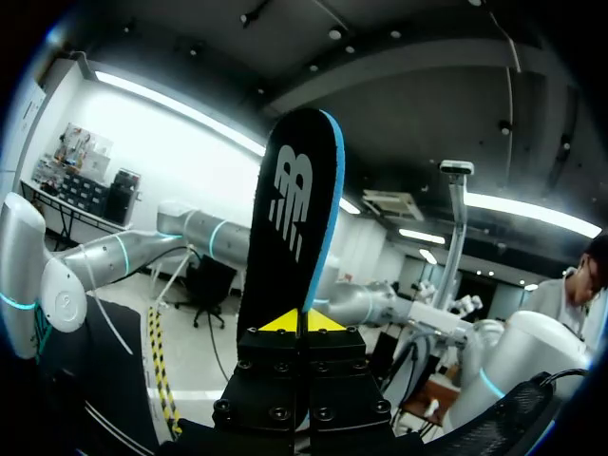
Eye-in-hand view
Measured from the camera, the surface at column 178, row 280 is 2.7 metres away.
Straight-line distance, the surface at column 178, row 280 to the surface at column 151, row 280: 0.5 metres.
The distance of the surface at column 358, row 188 from the surface at column 322, row 105 is about 2.2 metres.
The photo places the surface at column 358, row 188 at a depth of 4.2 metres.
